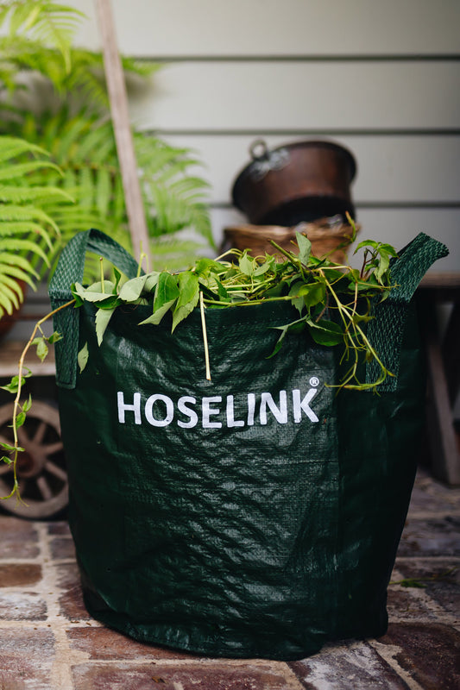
Q1. Let me know whether the green mesh handle @ (399, 304) exceeds 0.018m in width.
A1. yes

Q2. Estimate the camera's range to the green mesh handle @ (399, 304). Measure in m. Tell me briefly.
A2. Approximately 0.977m.

Q3. depth of the green leaf @ (185, 297)
Measure in m. Tell me briefly.
A3. About 0.937m from the camera.

Q4. So how far away from us is the green garden waste bag in this picture in m? Tell me briefly.
A4. Roughly 0.956m from the viewpoint.

Q5. Length of the green leaf @ (185, 297) (longest side) in m? Tell me briefly.
A5. close to 0.072m

